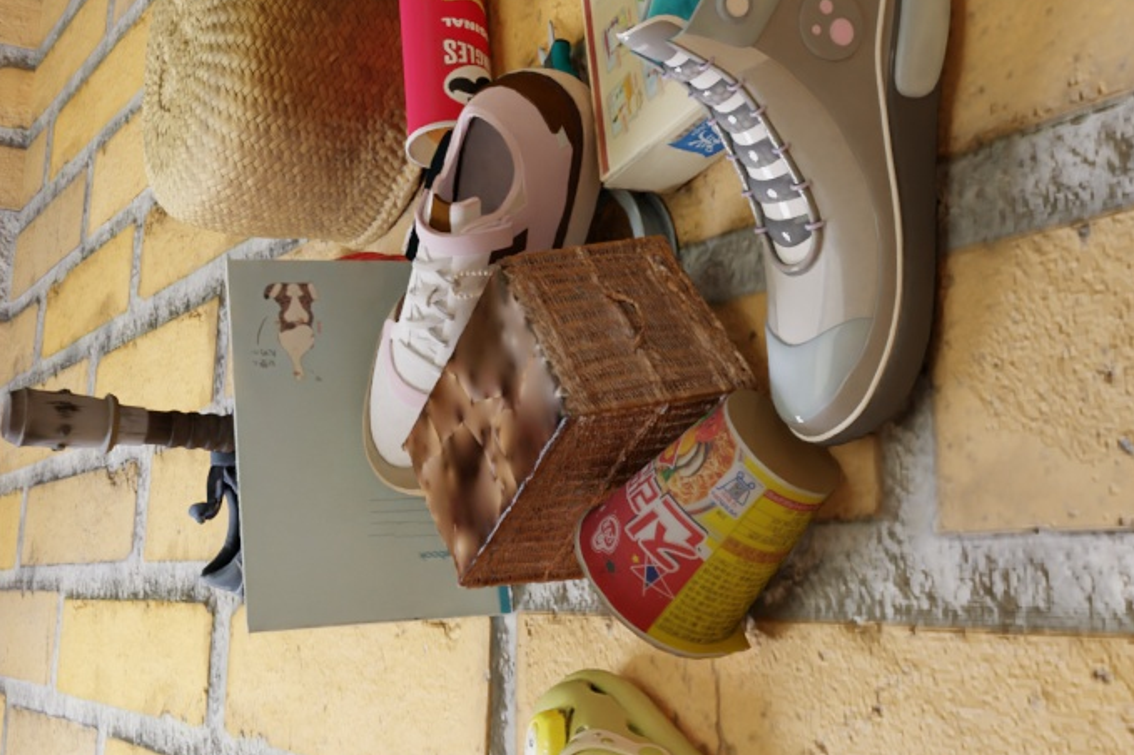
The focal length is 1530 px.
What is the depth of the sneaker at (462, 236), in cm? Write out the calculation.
Opposite edges: (572, 74), (378, 467)
True span parallel to the image plane ≈ 26.8 cm
Apparent span = √((572 - 378)² + (467 - 74)²) = 438 px
Depth = focal length · true span / apparent span = 1530 · 26.8 / 438 = 93.6 cm
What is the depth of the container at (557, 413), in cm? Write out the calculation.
Opposite edges: (683, 269), (440, 537)
True span parallel to the image plane ≈ 20.3 cm
Apparent span = √((683 - 440)² + (537 - 269)²) = 362 px
Depth = focal length · true span / apparent span = 1530 · 20.3 / 362 = 85.8 cm
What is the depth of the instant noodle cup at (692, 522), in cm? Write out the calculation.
Opposite edges: (820, 446), (644, 640)
True span parallel to the image plane ≈ 13.2 cm
Apparent span = √((820 - 644)² + (640 - 446)²) = 262 px
Depth = focal length · true span / apparent span = 1530 · 13.2 / 262 = 77.1 cm
